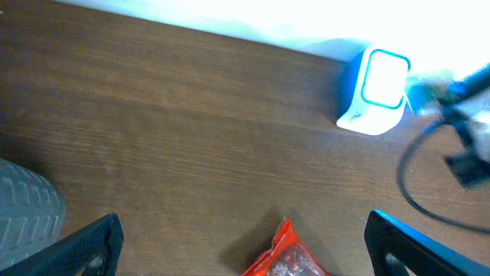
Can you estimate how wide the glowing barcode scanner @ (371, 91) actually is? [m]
0.107 metres
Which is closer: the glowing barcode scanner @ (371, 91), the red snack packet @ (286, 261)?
the red snack packet
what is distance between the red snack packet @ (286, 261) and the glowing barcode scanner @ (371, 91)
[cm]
27.9 centimetres
